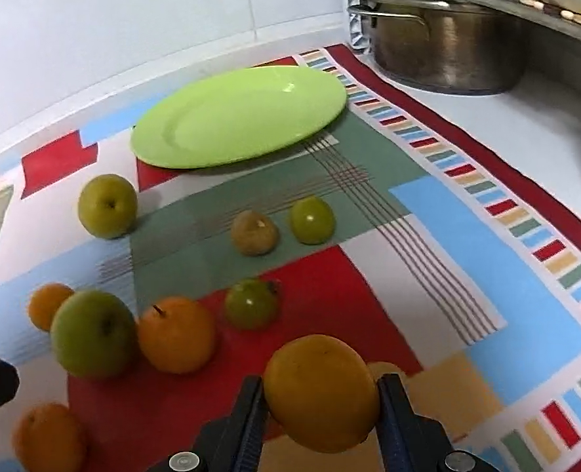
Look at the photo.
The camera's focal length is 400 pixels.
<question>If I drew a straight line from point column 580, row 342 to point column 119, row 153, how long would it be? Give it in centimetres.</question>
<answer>44.4 cm</answer>
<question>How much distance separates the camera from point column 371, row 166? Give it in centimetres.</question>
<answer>31.0 cm</answer>
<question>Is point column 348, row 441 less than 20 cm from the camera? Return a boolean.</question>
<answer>True</answer>
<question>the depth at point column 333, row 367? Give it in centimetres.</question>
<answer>10.3 cm</answer>
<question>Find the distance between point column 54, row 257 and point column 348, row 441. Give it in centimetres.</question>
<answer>29.4 cm</answer>
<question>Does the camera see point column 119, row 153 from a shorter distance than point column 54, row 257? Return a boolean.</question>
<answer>False</answer>
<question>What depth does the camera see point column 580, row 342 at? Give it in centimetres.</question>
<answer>17.0 cm</answer>
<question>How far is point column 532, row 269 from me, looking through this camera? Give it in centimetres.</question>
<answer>21.3 cm</answer>
